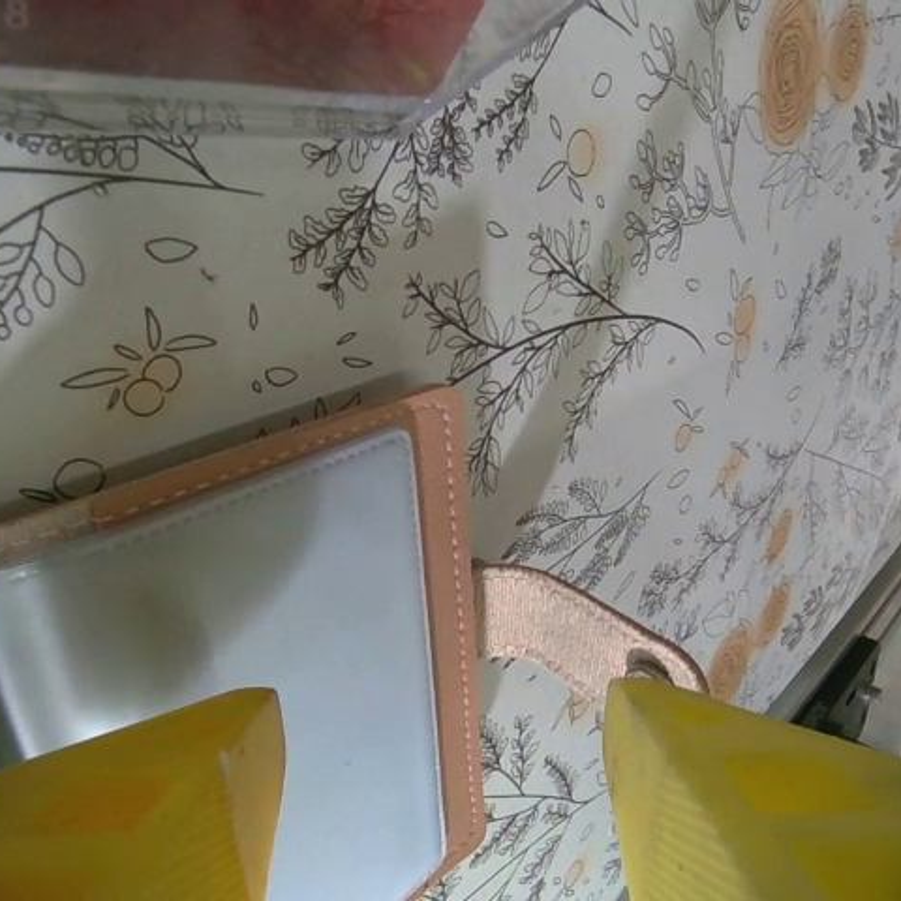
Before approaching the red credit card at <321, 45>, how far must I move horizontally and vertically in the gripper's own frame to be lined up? 14 mm to the left and 77 mm up.
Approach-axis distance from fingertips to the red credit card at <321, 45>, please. Around 26 mm.
